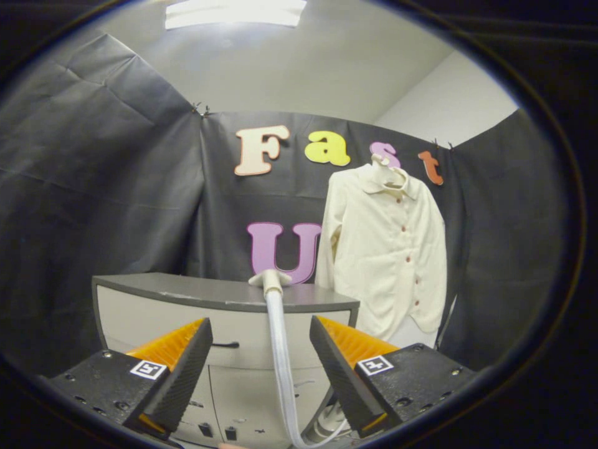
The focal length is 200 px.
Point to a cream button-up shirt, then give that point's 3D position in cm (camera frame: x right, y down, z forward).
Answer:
(387,249), at (24.3, 7.4, 51.5)

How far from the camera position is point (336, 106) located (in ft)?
7.004

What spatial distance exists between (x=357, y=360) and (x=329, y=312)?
244 mm

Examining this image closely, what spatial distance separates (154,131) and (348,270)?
0.841 meters

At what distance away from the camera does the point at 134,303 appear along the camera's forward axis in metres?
0.239

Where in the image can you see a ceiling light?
(235, 12)

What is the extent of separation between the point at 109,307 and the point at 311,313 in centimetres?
37.3

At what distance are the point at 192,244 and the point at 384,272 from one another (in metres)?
0.657

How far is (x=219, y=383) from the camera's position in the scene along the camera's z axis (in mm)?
250

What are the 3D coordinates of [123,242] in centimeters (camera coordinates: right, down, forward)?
(-51.0, 5.8, 43.5)

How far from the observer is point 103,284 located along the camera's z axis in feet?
0.727

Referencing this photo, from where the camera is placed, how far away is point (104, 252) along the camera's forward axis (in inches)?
14.53

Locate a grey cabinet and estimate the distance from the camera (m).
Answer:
[185,311], 0.265 m

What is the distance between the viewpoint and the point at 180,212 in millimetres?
637

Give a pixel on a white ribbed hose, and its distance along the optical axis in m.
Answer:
(280, 362), 0.197 m

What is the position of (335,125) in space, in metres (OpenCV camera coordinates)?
(0.236, -0.656, 1.053)

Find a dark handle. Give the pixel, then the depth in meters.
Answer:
(230, 345), 0.270 meters

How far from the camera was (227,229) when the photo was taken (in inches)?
31.34

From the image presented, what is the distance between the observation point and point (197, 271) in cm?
67.5

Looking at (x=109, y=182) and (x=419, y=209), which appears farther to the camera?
(x=419, y=209)

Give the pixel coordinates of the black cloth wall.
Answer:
(80, 186)

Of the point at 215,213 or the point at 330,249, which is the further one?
the point at 215,213

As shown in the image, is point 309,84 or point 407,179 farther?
point 309,84
